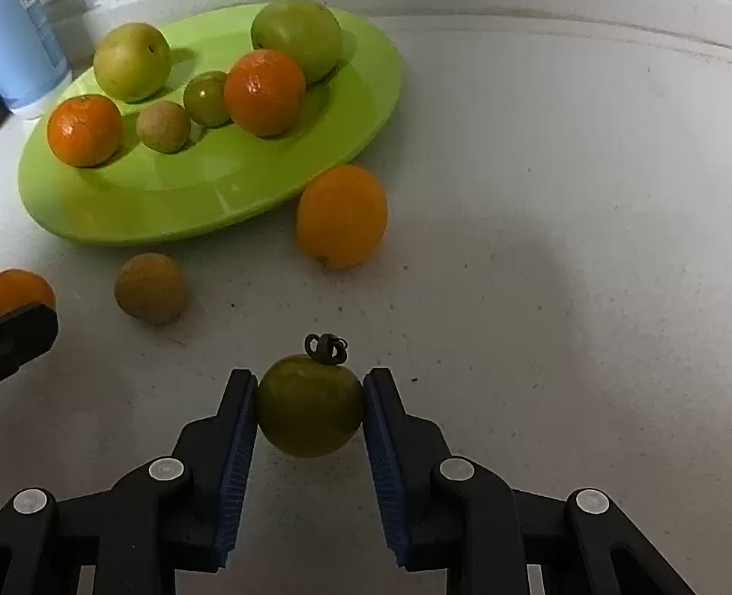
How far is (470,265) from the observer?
0.562 feet

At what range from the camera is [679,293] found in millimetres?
158

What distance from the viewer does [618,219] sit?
0.180 m

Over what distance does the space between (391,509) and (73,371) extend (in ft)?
0.453

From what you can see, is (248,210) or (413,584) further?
(248,210)

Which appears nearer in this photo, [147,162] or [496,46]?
[147,162]

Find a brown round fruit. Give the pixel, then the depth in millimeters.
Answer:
(151, 299), 149 millimeters

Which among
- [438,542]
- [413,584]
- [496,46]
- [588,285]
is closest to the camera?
[438,542]

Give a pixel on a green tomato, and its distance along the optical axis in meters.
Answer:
[311, 404], 0.111 meters

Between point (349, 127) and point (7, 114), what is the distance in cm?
30.5

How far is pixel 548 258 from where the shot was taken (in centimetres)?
17.1

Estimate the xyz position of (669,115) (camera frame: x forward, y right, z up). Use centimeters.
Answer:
(22.1, 18.9, 10.3)

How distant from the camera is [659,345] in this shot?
0.485 feet

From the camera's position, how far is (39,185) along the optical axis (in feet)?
0.615

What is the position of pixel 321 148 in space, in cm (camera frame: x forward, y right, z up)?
(18.6, -1.8, 6.2)

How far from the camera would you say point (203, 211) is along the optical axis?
0.555 ft

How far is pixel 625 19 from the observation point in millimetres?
278

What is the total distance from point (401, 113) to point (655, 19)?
0.263m

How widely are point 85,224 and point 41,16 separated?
0.654 feet
